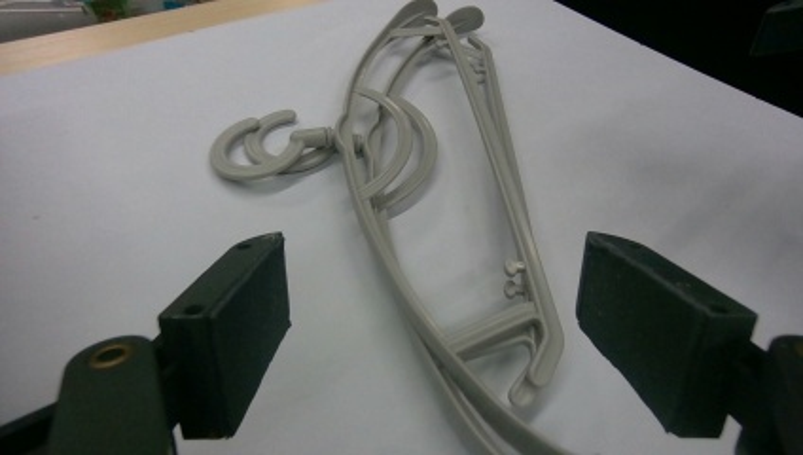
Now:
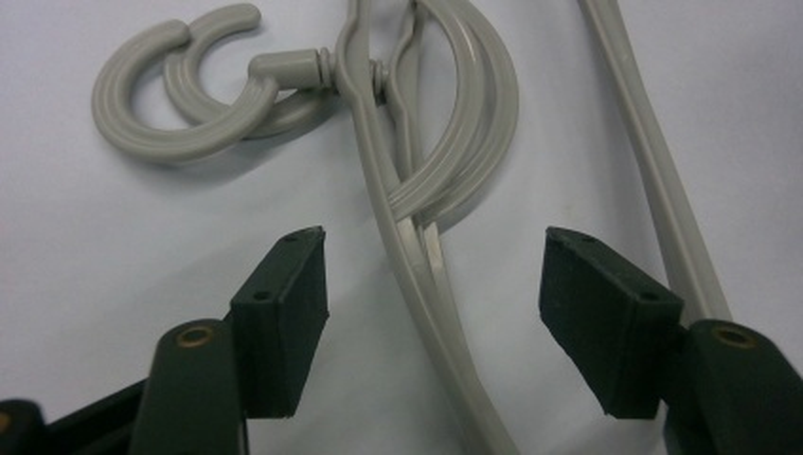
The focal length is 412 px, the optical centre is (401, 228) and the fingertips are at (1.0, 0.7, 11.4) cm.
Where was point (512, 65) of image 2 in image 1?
[434, 135]
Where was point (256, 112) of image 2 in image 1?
[291, 158]
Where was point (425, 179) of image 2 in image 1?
[379, 180]
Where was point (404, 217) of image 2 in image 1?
[366, 199]
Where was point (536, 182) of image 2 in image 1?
[449, 194]
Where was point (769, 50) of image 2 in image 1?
[605, 127]
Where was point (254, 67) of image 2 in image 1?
[293, 136]
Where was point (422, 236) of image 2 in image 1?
[378, 215]
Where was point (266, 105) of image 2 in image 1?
[296, 155]
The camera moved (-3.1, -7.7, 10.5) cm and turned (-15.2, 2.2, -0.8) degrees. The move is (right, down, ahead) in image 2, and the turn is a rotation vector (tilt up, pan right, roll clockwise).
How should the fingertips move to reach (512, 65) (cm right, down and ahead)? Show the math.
In image 1: (434, 135)
Lens distortion: small
Corrected for the turn = (434, 135) rotated by (15.2, -2.2, 0.8) degrees = (423, 11)
Disparity in x = 423 - 512 = -89 px
Pixels from centre = 423 - 401 = 22 px
Depth = (focal length * move right - pixels from centre * move ahead) / disparity = (412 * (-3.1) - 22 * 10.5) / (-89) = (-1277.2 - 231) / (-89) = -1508.2 / (-89) = 16.9 cm
Right of the camera = (x - centre x) * depth / focal length = (512 - 401) * 16.9 / 412 = 4.6 cm
Down from the camera = (y - centre y) * depth / focal length = (65 - 228) * 16.9 / 412 = -6.7 cm
From the fingertips = (right, down, depth) - fingertips = (4.6, -6.7, 16.9) - (1.0, 0.7, 11.4) = (3.6, -7.4, 5.5) cm
Between the fingers? no
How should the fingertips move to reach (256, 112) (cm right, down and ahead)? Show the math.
In image 1: (291, 158)
Lens distortion: small
Corrected for the turn = (291, 158) rotated by (15.2, -2.2, 0.8) degrees = (265, 34)
Disparity in y = 34 - 112 = -78 px
Pixels from centre = 34 - 228 = -194 px
Depth = (focal length * move down - pixels from centre * move ahead) / disparity = (412 * (-7.7) - (-194) * 10.5) / (-78) = (-3172.4 - (-2037)) / (-78) = -1135.4 / (-78) = 14.6 cm
Right of the camera = (x - centre x) * depth / focal length = (256 - 401) * 14.6 / 412 = -5.1 cm
Down from the camera = (y - centre y) * depth / focal length = (112 - 228) * 14.6 / 412 = -4.1 cm
From the fingertips = (right, down, depth) - fingertips = (-5.1, -4.1, 14.6) - (1.0, 0.7, 11.4) = (-6.1, -4.8, 3.2) cm
Between the fingers? no
